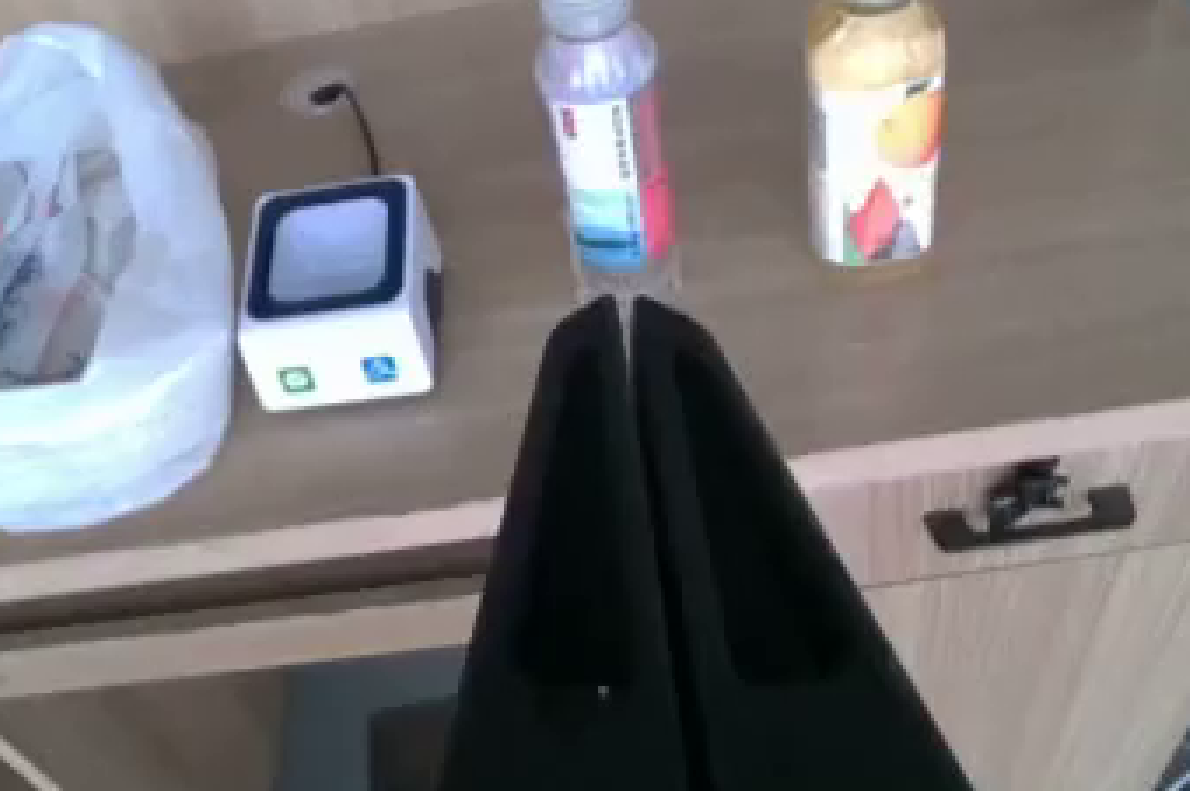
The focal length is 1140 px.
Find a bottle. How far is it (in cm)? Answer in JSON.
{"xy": [873, 26], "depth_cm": 51.4}
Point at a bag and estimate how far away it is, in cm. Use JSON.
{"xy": [33, 299], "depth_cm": 71.4}
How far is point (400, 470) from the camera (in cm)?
59.3
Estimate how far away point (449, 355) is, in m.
0.641
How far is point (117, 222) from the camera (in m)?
0.750
